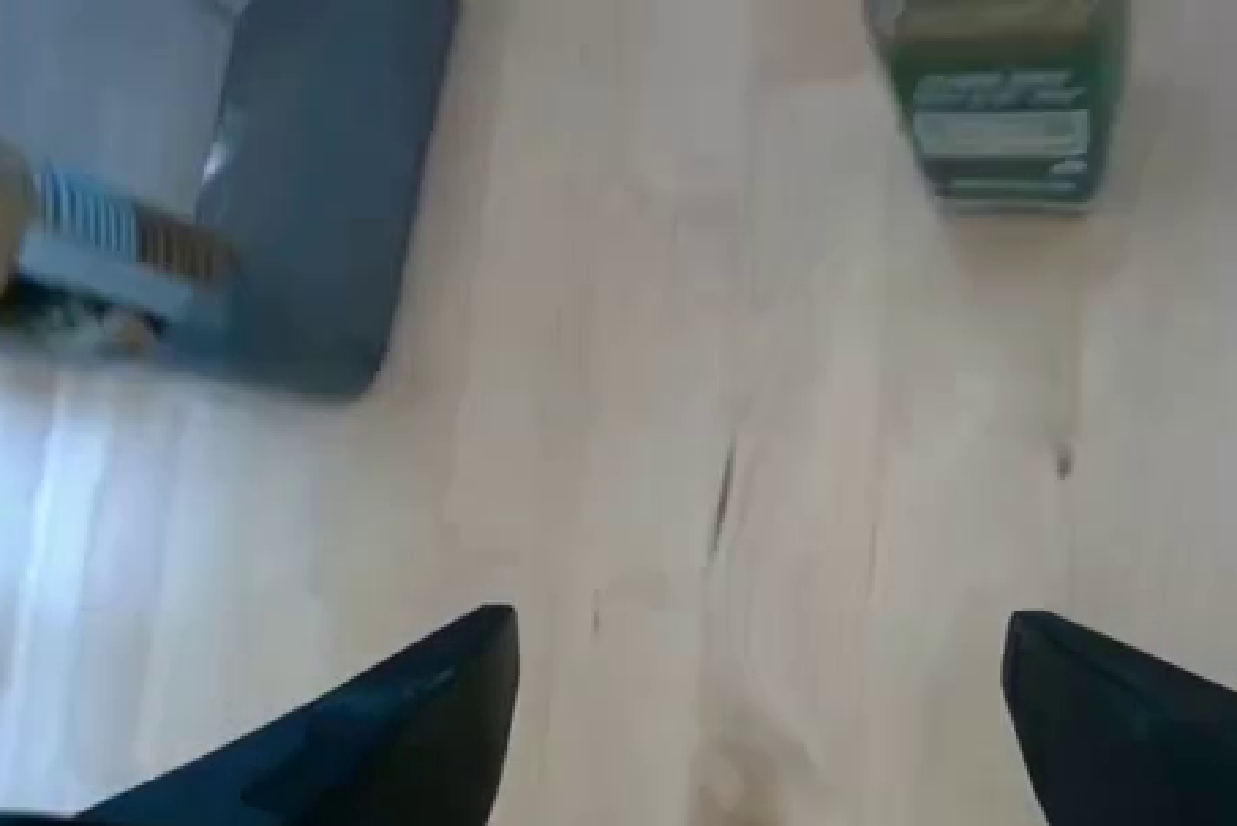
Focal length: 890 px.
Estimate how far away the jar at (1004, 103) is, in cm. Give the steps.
Real size ≈ 4.5 cm
Endpoints: (897, 103), (1118, 103)
Apparent size = 1118 − 897 = 221 px
Depth = focal length × real size ÷ apparent size = 890 × 4.5 ÷ 221 = 18.1 cm
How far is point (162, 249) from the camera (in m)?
0.296
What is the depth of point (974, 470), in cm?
22.2
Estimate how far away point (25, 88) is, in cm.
31.2
